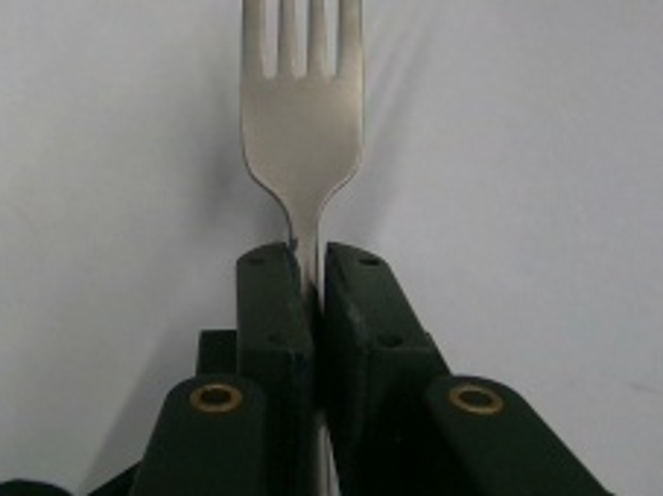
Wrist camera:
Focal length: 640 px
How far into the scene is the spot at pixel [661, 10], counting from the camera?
0.181 m
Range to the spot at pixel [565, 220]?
0.149 m
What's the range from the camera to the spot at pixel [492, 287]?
0.139 m
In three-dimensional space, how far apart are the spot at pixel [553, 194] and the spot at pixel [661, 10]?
0.069 m
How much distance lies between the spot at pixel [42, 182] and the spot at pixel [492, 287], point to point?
0.101 m
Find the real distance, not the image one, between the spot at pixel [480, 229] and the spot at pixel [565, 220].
0.020 m
